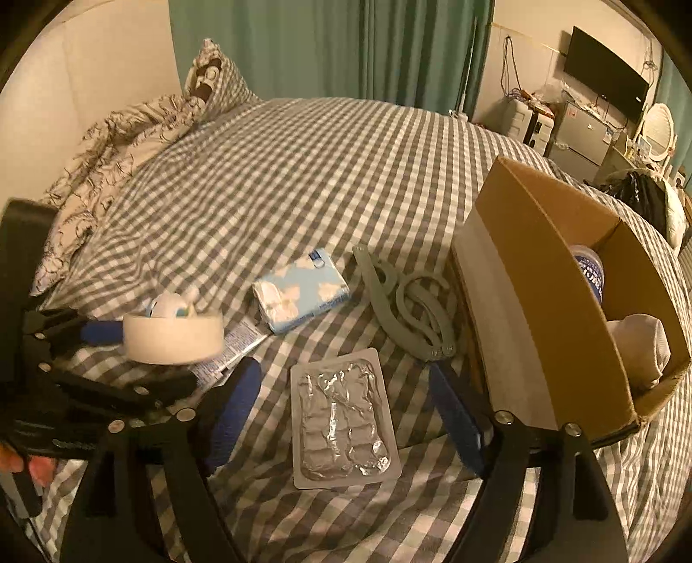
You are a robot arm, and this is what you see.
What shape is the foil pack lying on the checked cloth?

Rectangular with rounded corners

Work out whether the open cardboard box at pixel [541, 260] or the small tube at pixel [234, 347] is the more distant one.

small tube

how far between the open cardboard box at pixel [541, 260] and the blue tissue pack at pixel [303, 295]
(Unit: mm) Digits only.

168

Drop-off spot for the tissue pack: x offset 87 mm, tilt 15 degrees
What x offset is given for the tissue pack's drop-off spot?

87 mm

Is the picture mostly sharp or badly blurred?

Mostly sharp

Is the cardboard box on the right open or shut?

The cardboard box is open.

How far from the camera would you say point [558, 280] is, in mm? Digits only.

91

